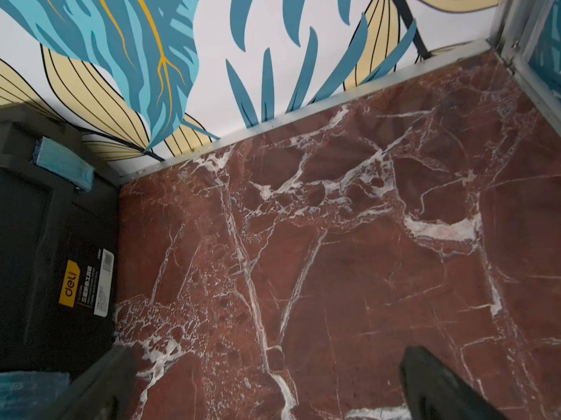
the labelled toolbox near column 1, row 235 left/right from fingers = Left by 26.3 cm.
fingers to the labelled toolbox near column 1, row 235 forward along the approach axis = 16.9 cm.
